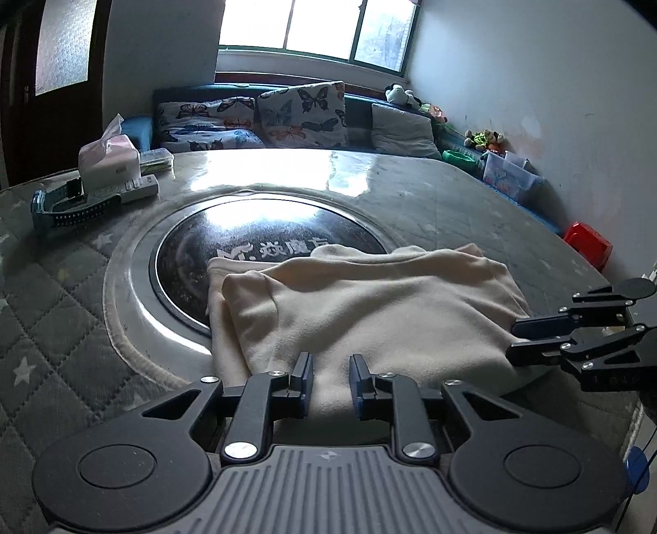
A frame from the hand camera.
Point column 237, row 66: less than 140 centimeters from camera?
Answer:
no
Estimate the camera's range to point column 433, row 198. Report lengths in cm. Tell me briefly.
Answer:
The estimated depth of point column 433, row 198 from the camera is 48.6 centimeters.
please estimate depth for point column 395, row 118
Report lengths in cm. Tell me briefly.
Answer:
Point column 395, row 118 lies at roughly 210.5 centimeters from the camera.
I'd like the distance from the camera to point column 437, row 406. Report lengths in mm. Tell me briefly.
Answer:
Point column 437, row 406 has a depth from the camera of 90 millimeters.
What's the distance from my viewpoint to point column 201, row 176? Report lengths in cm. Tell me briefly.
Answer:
The distance between the lens and point column 201, row 176 is 39.8 centimeters.
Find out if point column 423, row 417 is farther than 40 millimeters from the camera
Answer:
yes
